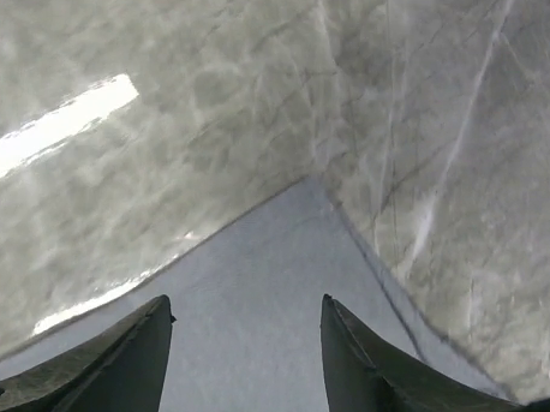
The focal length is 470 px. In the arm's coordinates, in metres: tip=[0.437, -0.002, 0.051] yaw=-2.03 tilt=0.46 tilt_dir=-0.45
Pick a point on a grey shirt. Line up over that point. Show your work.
Grey shirt: pixel (263, 266)
Going straight down, the gripper lands at: (248, 258)
Error right in the picture ≈ 0.006 m
Error up in the picture ≈ -0.004 m
Picture right, in the arm's axes = (cos(yaw), sin(yaw)) = (cos(-2.03), sin(-2.03)) = (-0.443, -0.896)
Picture up, in the arm's axes = (-sin(yaw), cos(yaw)) = (0.896, -0.443)
Move = error right × picture right + error up × picture up = 0.006 × (-0.443, -0.896) + (-0.004) × (0.896, -0.443) = (-0.006, -0.004) m
New position = tip + move = (0.437, -0.002) + (-0.006, -0.004) = (0.431, -0.006) m
Length of the move = √((-0.006)² + (-0.004)²) = 0.007 m
Lined up already (within 0.02 m)? 0.007 < 0.02, so yes
